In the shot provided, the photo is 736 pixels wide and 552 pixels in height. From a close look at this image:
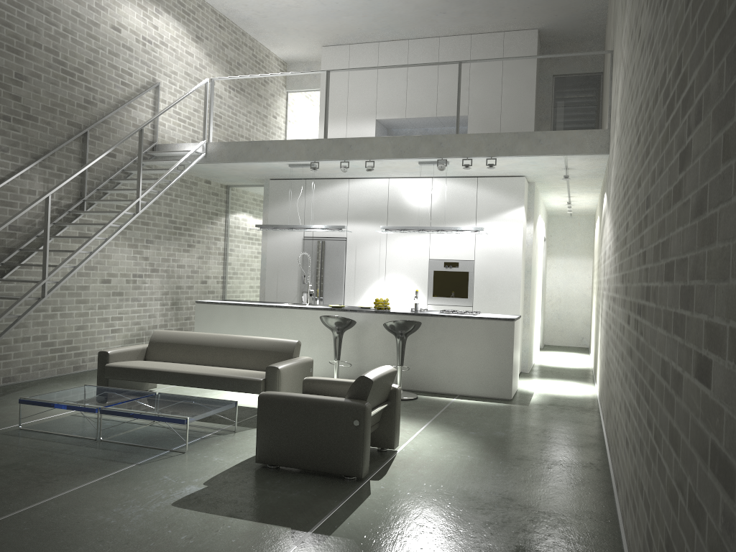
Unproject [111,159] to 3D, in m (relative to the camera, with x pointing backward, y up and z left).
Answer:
(-8.84, 1.61, 3.55)

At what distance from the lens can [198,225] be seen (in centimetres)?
1089

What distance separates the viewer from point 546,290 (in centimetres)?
1480

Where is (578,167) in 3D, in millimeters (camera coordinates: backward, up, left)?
(-8595, 1468, -2845)

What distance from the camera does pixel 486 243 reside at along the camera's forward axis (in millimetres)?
9590

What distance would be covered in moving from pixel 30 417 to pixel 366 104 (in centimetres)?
865

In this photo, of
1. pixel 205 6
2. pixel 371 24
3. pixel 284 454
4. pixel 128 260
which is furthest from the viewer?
pixel 371 24

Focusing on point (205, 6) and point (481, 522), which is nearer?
point (481, 522)

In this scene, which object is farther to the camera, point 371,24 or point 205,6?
point 371,24

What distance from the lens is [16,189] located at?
24.2 ft

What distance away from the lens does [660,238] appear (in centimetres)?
252

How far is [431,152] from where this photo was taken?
27.4ft

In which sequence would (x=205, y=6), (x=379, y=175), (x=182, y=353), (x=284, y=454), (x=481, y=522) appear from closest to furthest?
(x=481, y=522) < (x=284, y=454) < (x=182, y=353) < (x=379, y=175) < (x=205, y=6)

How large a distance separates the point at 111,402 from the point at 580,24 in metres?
9.97

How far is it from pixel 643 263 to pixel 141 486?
3291 mm

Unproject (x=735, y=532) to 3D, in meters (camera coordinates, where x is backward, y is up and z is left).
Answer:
(-1.21, -0.49, -0.70)

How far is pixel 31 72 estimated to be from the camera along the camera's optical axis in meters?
7.50

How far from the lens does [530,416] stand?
22.1ft

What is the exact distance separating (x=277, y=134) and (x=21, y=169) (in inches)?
267

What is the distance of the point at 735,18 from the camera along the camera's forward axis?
138 centimetres

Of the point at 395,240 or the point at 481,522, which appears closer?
the point at 481,522

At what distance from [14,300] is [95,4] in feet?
13.3

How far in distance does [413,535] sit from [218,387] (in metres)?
3.12
